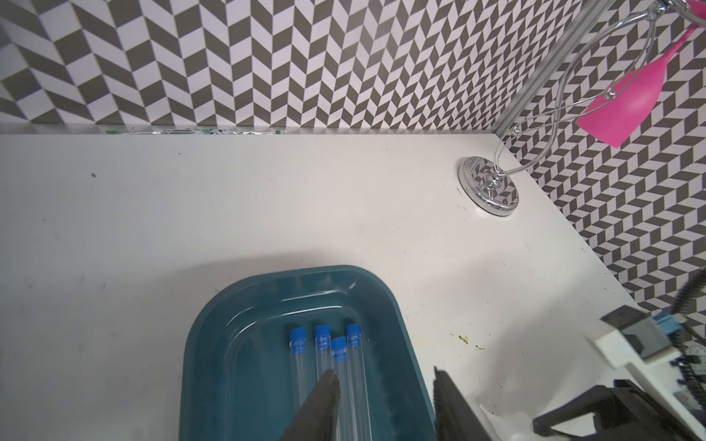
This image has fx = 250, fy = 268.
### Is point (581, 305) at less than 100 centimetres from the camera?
Yes

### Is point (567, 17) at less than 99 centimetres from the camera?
Yes

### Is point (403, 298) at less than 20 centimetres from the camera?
No

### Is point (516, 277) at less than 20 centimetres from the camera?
No

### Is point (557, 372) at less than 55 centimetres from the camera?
Yes

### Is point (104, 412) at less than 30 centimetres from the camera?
Yes

